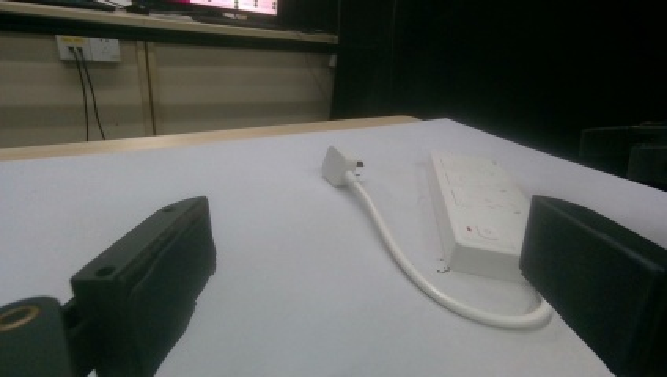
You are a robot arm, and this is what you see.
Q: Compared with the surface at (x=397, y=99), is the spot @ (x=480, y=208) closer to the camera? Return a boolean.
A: True
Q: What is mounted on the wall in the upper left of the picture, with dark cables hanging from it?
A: It is a wall power outlet.
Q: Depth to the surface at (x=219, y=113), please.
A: 157.5 cm
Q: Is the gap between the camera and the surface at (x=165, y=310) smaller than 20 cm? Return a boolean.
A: True
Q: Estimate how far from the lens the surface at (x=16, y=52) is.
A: 107.3 cm
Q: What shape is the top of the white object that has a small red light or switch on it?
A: A long rectangle
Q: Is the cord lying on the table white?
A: Yes, the cord on the table is white.
